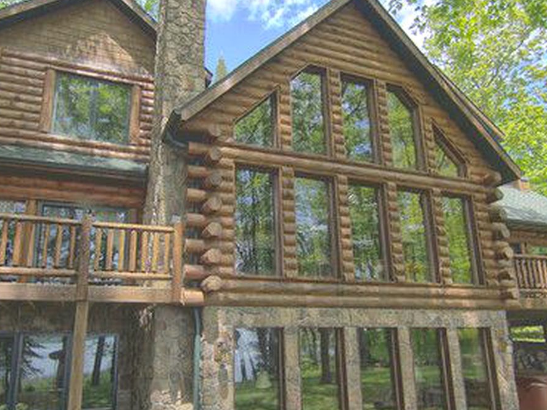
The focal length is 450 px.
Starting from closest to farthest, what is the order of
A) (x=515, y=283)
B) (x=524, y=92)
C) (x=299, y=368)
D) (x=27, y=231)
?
(x=27, y=231), (x=299, y=368), (x=515, y=283), (x=524, y=92)

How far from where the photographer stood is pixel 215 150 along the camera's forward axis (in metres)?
9.33

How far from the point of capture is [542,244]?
1757cm

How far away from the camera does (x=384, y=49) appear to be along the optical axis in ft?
41.1

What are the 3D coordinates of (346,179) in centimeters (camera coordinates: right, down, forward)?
(172, -60, 1080)

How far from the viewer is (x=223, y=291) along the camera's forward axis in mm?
8790

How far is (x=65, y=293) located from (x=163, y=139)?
3.95 meters

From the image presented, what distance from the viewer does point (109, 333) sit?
10634 mm

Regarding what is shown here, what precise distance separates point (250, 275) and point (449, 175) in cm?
650

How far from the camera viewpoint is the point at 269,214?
32.8 ft

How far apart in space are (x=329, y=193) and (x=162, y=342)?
5026 mm

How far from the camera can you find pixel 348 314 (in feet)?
32.2

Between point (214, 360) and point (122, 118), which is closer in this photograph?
point (214, 360)

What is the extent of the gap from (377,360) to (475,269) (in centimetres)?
401

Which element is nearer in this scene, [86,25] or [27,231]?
[27,231]

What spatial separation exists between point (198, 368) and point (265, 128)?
5.43m

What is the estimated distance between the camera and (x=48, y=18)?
1265 centimetres

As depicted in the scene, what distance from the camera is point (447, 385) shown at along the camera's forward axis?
10.6 metres

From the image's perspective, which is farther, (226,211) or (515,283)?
(515,283)

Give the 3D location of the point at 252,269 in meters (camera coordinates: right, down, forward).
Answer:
(-0.45, 1.37, 9.42)

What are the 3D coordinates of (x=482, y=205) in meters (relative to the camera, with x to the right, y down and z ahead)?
(5.68, 0.02, 12.59)

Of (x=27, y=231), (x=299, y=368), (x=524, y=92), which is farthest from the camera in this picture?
(x=524, y=92)

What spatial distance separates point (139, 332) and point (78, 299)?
10.3 ft
